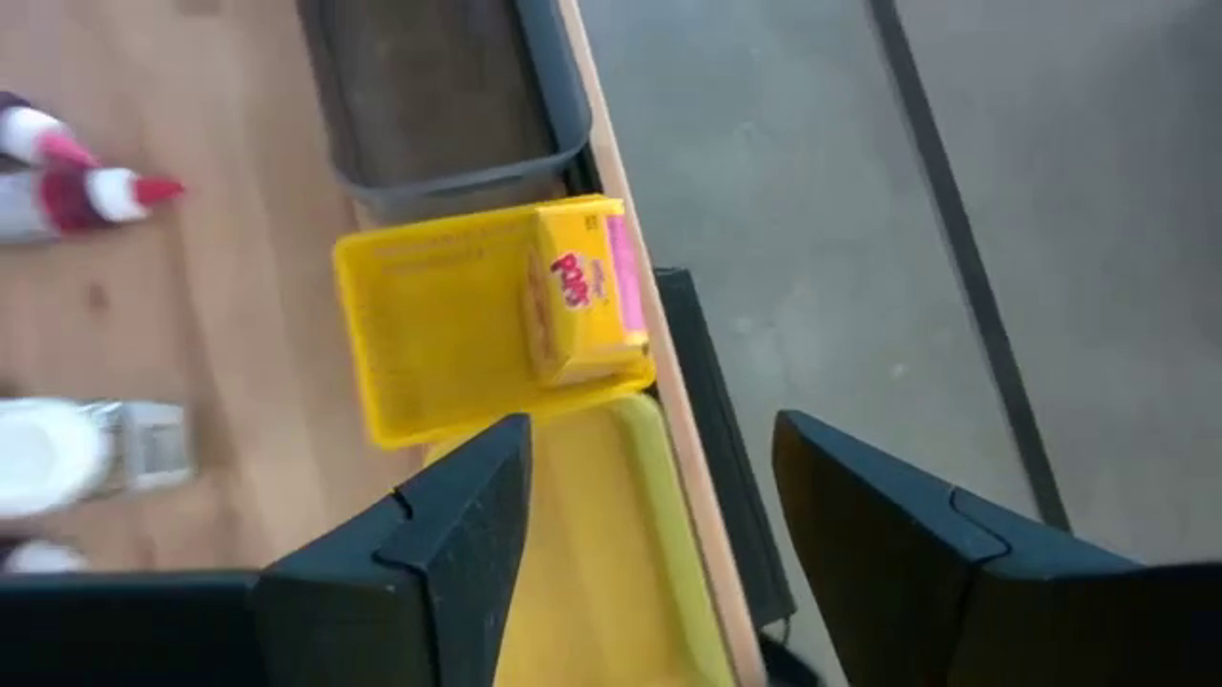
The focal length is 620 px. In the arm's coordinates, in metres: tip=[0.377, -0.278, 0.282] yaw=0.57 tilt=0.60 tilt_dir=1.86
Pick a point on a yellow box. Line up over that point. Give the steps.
Yellow box: pixel (587, 333)
Where the gripper would land: (539, 464)
Gap right in the image ≈ 0.008 m
Gap up in the image ≈ 0.054 m
Image right, in the arm's axes = (cos(yaw), sin(yaw)) = (cos(0.57), sin(0.57)) = (0.842, 0.540)
Image up, in the arm's axes = (-sin(yaw), cos(yaw)) = (-0.540, 0.842)
Move = gap right × image right + gap up × image up = 0.008 × (0.842, 0.540) + 0.054 × (-0.540, 0.842) = (-0.022, 0.050) m
New position = tip + move = (0.377, -0.278) + (-0.022, 0.050) = (0.355, -0.228) m
Length of the move = √((-0.022)² + 0.050²) = 0.055 m
Lined up already (within 0.02 m)? 0.055 ≥ 0.02, so no
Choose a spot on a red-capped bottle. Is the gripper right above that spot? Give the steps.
Red-capped bottle: pixel (62, 203)
Where the gripper would land: (539, 464)
Gap right in the image ≈ -0.254 m
Gap up in the image ≈ 0.131 m
Image right, in the arm's axes = (cos(yaw), sin(yaw)) = (cos(0.57), sin(0.57)) = (0.842, 0.540)
Image up, in the arm's axes = (-sin(yaw), cos(yaw)) = (-0.540, 0.842)
Move = gap right × image right + gap up × image up = -0.254 × (0.842, 0.540) + 0.131 × (-0.540, 0.842) = (-0.285, -0.027) m
New position = tip + move = (0.377, -0.278) + (-0.285, -0.027) = (0.092, -0.305) m
Length of the move = √((-0.285)² + (-0.027)²) = 0.286 m
Lined up (within 0.02 m)? 0.286 ≥ 0.02, so no
